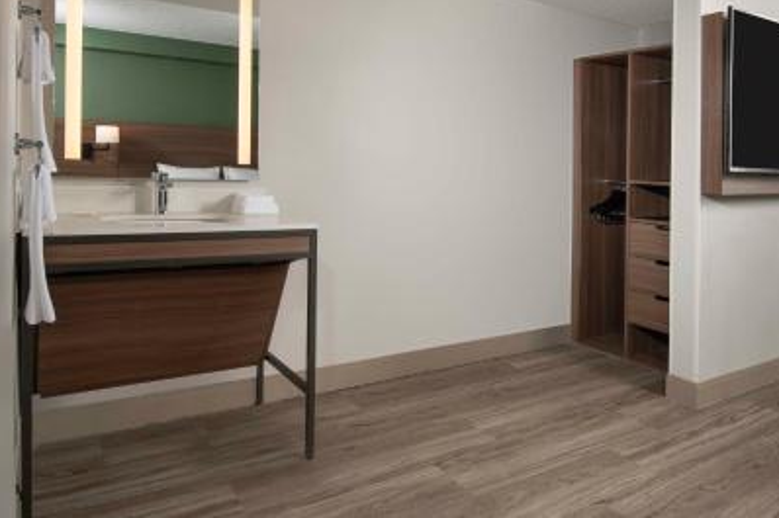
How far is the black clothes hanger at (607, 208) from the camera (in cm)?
368.8
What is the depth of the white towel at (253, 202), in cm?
239.7
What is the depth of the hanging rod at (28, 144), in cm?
148.3
